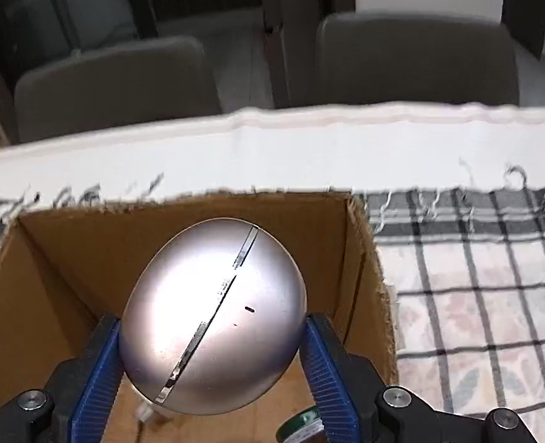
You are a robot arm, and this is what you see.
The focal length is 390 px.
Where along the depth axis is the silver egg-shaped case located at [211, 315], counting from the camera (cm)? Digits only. 9.7
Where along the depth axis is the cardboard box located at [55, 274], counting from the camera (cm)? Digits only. 27.4
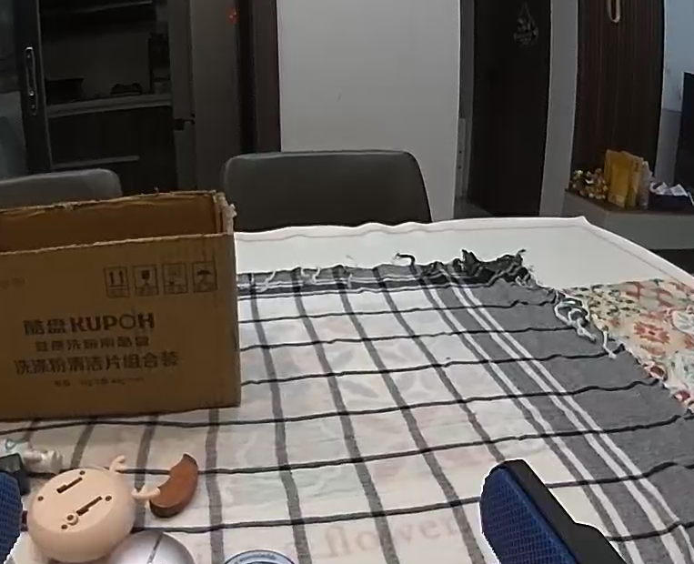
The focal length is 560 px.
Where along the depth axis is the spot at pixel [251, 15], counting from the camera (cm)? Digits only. 150.0
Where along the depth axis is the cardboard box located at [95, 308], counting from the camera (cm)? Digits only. 37.8
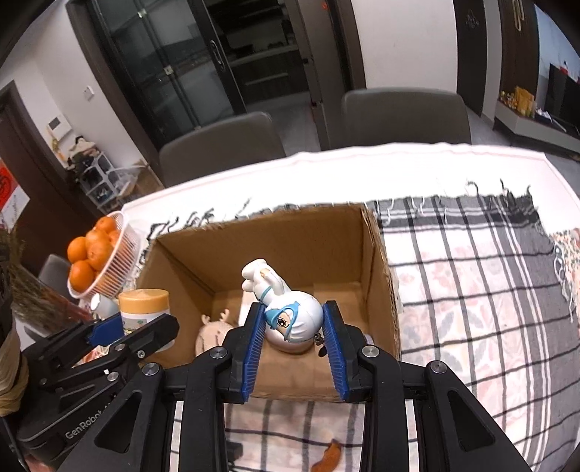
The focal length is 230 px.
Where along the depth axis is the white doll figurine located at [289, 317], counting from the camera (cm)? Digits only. 10.3
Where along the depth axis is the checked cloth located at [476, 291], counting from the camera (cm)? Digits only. 23.9
